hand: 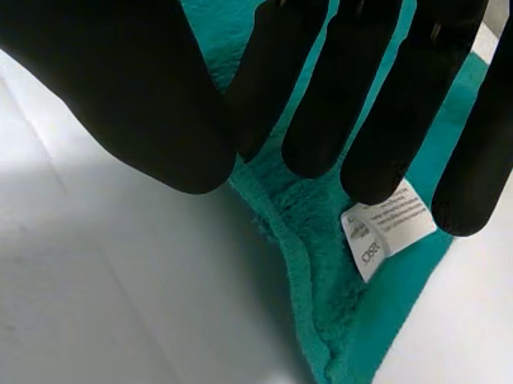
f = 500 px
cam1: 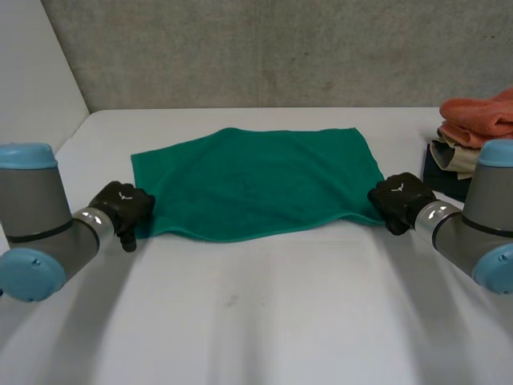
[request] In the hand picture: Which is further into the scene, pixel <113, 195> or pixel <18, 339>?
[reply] pixel <113, 195>
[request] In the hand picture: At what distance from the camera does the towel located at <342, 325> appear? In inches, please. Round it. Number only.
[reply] 6
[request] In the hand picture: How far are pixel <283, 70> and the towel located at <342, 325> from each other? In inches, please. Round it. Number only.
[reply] 3
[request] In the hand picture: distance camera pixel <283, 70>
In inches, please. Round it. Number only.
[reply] 5
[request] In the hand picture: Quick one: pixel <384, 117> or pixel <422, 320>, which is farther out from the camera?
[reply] pixel <422, 320>
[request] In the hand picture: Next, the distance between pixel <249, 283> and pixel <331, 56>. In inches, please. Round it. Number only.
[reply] 3
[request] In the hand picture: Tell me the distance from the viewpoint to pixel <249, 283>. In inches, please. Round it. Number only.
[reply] 6
